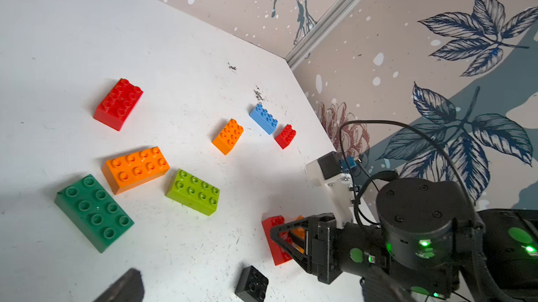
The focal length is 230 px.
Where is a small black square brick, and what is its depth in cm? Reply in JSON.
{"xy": [252, 284], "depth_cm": 27.9}
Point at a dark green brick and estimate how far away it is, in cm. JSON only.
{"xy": [84, 200], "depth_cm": 20.9}
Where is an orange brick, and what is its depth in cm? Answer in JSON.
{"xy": [134, 169], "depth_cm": 25.5}
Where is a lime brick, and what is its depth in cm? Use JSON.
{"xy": [191, 191], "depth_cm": 29.0}
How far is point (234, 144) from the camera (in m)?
0.396
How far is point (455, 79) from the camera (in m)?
0.568
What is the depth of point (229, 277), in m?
0.288
